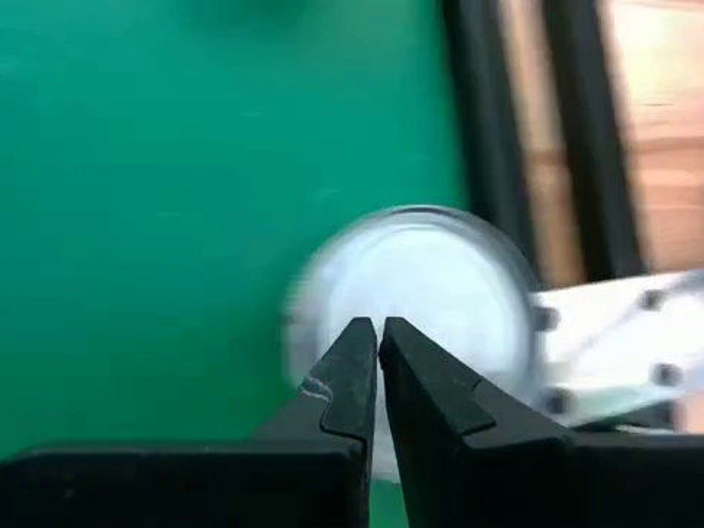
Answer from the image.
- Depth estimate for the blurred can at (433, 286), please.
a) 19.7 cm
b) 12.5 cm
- b
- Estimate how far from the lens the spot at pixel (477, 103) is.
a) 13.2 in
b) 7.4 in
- b
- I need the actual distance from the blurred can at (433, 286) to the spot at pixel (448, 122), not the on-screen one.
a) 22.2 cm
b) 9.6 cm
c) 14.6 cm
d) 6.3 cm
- b
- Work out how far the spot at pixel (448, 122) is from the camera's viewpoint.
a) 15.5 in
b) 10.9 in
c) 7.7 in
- c
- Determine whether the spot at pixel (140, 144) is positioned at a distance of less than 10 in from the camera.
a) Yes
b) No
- a
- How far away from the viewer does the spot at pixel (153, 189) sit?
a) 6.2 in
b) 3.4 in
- a
